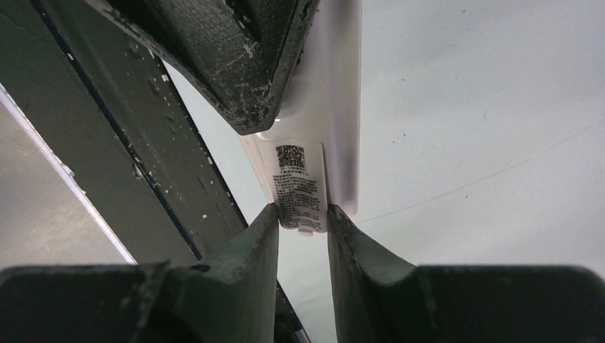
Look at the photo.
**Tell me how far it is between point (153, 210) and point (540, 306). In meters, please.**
about 0.306 m

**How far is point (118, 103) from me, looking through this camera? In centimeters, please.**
about 24.7 cm

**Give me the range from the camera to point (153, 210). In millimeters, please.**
about 287 mm

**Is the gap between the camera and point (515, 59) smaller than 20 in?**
yes

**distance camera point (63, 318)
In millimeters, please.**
about 31 mm

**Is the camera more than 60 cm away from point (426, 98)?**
no

